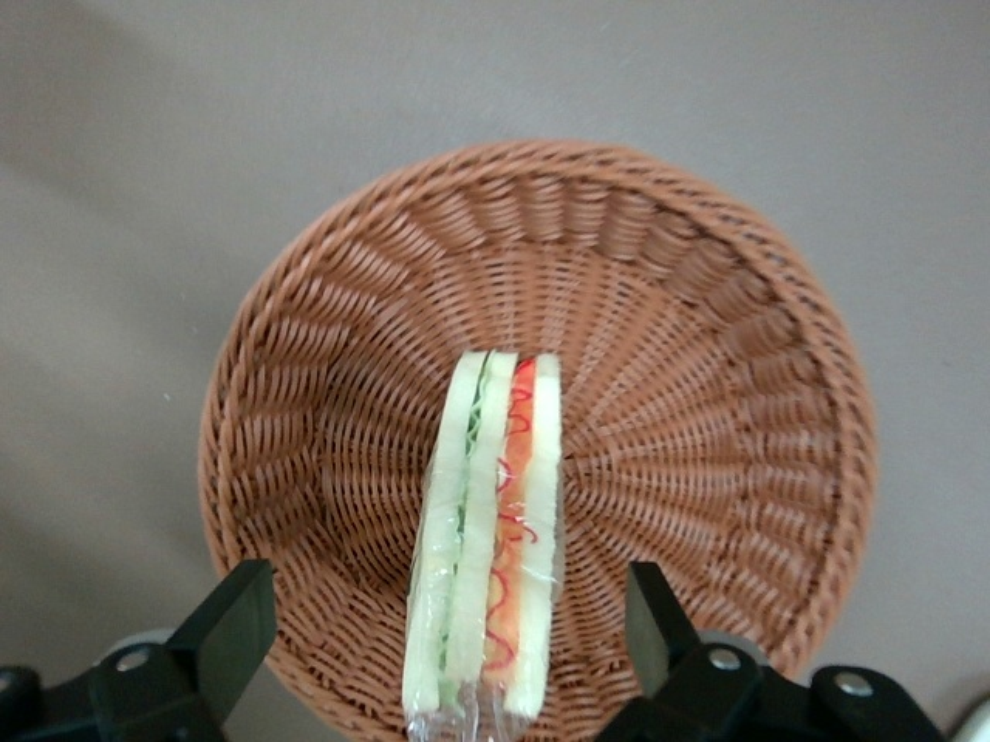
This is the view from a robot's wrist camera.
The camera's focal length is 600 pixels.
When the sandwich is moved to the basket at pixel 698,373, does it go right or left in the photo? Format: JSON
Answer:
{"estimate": "right"}
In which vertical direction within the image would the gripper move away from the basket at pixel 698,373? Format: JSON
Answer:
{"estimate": "down"}
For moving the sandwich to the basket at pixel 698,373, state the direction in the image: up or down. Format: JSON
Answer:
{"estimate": "up"}
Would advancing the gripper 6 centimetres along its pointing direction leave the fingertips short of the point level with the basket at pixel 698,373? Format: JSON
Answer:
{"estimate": true}
